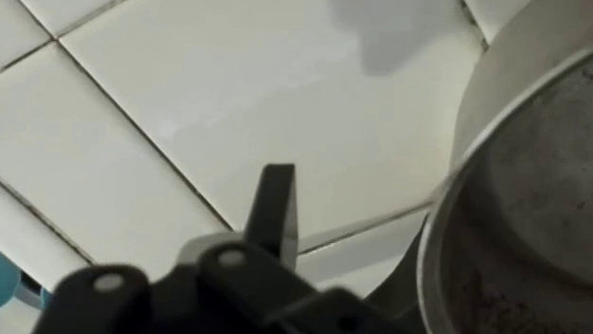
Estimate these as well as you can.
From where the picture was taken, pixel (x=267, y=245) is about 128 mm away.
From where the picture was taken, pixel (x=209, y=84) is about 215 mm away.
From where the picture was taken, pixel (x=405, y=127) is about 216 mm away.
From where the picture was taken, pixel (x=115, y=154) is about 238 mm away.
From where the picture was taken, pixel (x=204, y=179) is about 241 mm away.
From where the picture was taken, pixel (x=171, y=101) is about 220 mm away.
